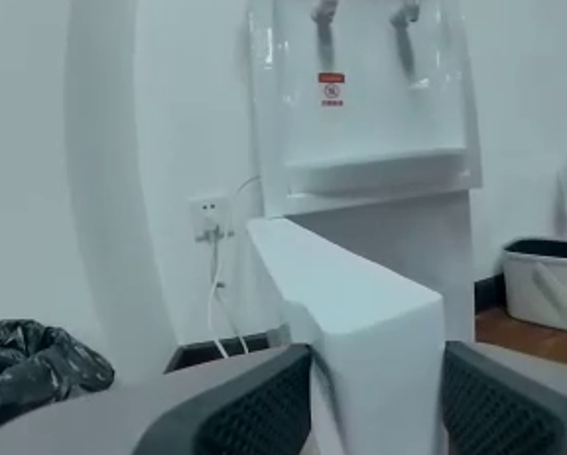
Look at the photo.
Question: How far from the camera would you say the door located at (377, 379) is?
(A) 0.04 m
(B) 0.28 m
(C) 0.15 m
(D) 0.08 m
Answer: D

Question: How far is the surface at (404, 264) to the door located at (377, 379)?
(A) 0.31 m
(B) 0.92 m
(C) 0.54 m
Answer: A

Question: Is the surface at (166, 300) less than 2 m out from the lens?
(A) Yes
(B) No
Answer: A

